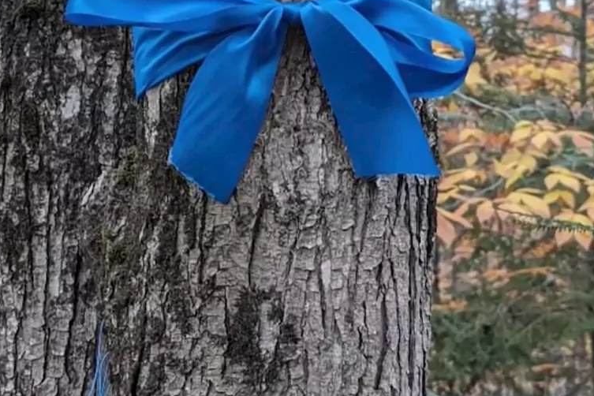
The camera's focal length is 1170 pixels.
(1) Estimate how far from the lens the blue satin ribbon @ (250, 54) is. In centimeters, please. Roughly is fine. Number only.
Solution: 88
